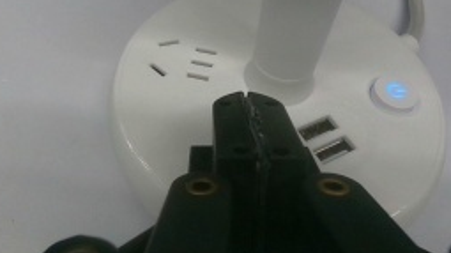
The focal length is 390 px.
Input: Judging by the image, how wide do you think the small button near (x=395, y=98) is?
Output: About 0.017 m.
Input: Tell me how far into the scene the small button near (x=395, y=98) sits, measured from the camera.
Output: Close to 0.131 m.
